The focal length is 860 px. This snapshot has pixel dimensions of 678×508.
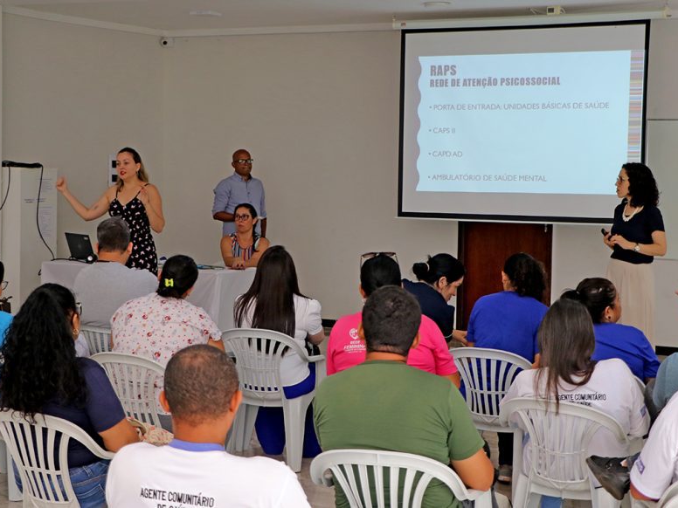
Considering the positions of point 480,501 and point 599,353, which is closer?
point 480,501

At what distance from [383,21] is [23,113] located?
3.39 metres

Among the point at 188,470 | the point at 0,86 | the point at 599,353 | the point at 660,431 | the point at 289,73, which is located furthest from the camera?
the point at 289,73

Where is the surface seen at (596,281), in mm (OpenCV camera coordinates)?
(1034, 111, 3426)

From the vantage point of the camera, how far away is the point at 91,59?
27.2 feet

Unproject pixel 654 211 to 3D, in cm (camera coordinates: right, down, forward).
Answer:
(207, -28, 558)

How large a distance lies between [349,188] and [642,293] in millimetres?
3446

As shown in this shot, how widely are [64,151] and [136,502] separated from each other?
22.3ft

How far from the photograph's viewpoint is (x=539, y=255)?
7734mm

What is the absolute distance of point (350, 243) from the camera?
8.46 m

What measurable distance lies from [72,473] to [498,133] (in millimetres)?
5462

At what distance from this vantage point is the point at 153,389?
11.8 feet

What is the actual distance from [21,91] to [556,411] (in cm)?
621

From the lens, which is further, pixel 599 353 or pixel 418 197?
pixel 418 197

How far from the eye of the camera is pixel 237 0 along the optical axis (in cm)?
706

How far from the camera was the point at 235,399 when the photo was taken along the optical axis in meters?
1.91

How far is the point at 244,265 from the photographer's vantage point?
6.15m

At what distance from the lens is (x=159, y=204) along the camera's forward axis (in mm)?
5628

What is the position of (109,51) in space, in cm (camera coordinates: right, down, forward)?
(-226, -200, 846)

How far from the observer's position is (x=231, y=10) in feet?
24.9

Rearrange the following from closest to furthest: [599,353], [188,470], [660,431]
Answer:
[188,470], [660,431], [599,353]

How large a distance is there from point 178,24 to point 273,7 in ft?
4.99
